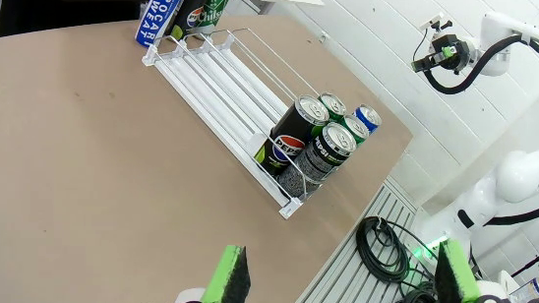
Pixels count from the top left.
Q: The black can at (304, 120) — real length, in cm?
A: I'd guess 13.4 cm.
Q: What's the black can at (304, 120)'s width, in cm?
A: It's about 5.2 cm across.
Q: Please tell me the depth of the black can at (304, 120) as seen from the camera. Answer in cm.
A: Maybe 49.8 cm.
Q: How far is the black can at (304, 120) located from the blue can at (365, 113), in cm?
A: Approximately 16.6 cm.
